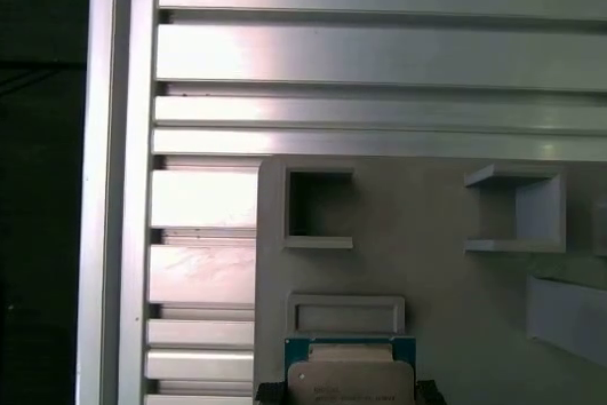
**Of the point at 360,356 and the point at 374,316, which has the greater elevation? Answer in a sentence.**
It's the point at 360,356.

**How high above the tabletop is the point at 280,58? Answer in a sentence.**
Its height is 0.000m.

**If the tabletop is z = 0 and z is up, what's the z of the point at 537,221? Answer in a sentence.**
Its height is 0.030m.

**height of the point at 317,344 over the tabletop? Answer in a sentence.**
Its height is 0.087m.

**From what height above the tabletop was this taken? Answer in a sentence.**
It's 0.243m up.

